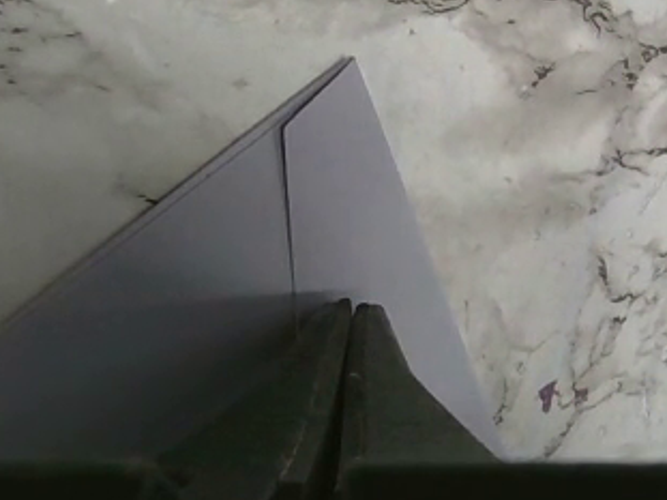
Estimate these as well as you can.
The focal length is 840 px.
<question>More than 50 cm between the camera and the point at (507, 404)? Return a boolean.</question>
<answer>false</answer>
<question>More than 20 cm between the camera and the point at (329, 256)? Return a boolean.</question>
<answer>false</answer>
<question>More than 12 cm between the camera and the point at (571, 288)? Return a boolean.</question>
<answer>true</answer>
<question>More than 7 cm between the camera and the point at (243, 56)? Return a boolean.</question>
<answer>true</answer>
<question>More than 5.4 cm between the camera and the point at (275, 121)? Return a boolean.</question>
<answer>true</answer>
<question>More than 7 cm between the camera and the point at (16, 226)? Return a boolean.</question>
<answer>true</answer>
